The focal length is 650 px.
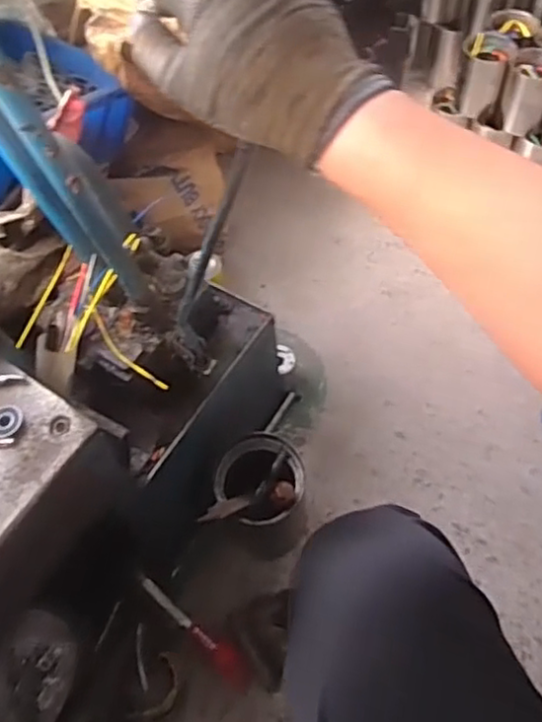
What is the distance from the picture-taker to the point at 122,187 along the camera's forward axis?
3.563 feet

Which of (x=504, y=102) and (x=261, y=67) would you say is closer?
(x=261, y=67)

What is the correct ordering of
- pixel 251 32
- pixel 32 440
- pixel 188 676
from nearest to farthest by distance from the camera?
pixel 251 32, pixel 32 440, pixel 188 676

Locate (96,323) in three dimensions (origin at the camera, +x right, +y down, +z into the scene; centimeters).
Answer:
(-20.5, -4.7, 75.8)

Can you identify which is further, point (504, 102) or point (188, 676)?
point (504, 102)

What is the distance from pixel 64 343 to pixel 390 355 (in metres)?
0.563

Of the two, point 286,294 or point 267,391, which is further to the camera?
point 286,294

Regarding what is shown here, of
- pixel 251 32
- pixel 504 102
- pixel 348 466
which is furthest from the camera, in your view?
pixel 504 102

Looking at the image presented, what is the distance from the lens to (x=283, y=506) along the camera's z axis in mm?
853

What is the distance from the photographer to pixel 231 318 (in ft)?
2.878

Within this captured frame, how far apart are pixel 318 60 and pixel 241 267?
3.026ft

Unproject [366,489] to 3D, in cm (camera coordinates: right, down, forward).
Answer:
(14.2, 18.5, 101.9)

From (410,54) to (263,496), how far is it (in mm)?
1102

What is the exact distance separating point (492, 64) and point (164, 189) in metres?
0.639

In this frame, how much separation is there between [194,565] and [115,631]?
0.132 meters

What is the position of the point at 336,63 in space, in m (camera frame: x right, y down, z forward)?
(0.034, -0.157, 0.326)

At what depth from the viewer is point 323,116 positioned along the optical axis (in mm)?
323

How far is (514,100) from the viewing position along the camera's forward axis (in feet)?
3.824

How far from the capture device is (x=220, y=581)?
97.5 cm

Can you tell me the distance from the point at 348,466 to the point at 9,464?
22.11 inches

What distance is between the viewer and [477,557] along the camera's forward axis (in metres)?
0.974

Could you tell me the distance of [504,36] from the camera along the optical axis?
3.755 feet

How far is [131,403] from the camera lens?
814 millimetres
